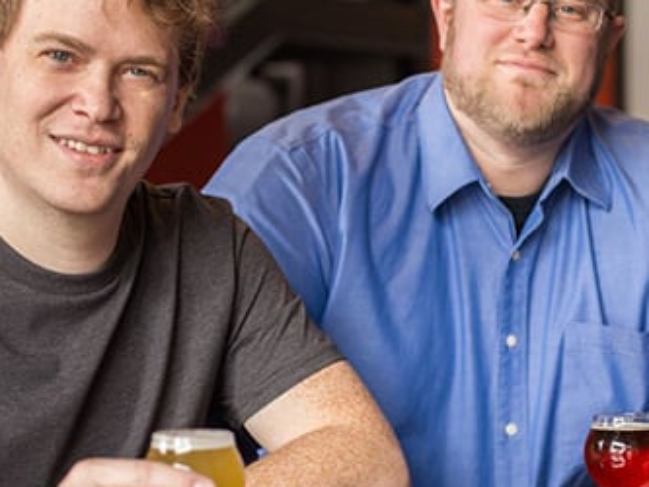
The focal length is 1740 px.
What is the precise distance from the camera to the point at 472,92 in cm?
241

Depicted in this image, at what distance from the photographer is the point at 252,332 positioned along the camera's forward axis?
201cm

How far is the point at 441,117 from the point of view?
2.47 meters

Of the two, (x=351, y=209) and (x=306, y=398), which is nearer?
(x=306, y=398)

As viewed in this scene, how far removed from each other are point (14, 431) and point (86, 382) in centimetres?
9

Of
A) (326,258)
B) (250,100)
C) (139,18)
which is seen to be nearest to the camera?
(139,18)

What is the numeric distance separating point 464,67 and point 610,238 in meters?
0.32

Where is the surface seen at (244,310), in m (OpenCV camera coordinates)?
(-0.09, 0.08, 2.02)

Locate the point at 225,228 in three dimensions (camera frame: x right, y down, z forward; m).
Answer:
(-0.12, -0.02, 2.06)

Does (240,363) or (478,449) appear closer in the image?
(240,363)

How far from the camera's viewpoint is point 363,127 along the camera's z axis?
8.15 ft

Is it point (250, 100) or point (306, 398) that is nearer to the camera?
point (306, 398)

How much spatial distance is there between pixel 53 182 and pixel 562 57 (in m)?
0.84

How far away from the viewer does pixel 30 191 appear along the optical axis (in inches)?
72.3

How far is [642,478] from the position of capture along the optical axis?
181 centimetres

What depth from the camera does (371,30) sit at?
8085mm

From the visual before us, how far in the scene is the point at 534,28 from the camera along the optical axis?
2.34 m

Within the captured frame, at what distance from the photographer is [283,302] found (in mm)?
2032

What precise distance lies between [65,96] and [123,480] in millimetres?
596

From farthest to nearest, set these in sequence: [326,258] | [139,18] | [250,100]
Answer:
[250,100] > [326,258] > [139,18]

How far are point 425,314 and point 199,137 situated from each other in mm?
5201

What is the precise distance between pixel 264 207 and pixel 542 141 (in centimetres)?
41

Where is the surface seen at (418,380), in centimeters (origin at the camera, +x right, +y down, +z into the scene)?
(13, 19, 237)
